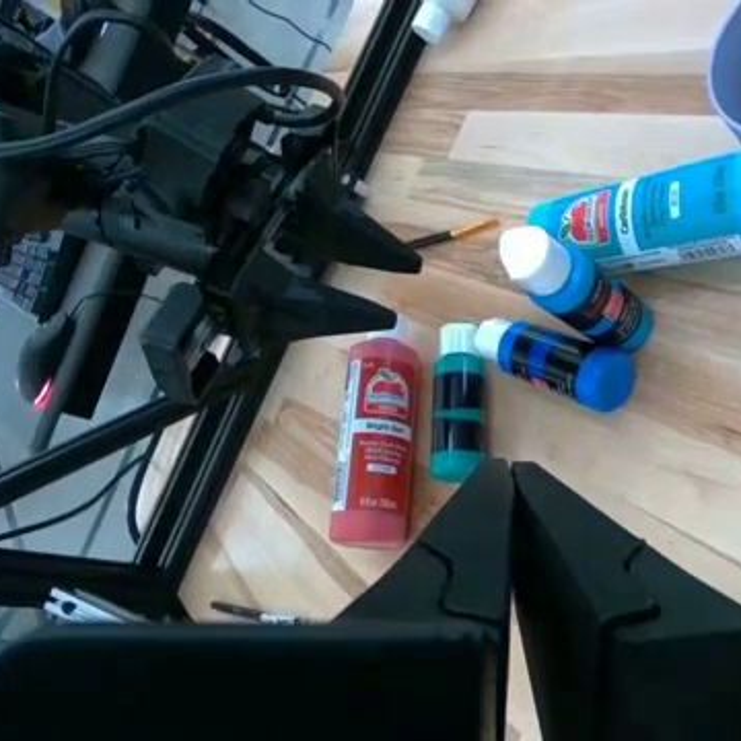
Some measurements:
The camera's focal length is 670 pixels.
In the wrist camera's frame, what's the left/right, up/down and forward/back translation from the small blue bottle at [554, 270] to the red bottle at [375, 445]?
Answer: left by 3.8 inches / down by 3.7 inches / forward by 4.8 inches
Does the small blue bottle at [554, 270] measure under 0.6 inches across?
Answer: no
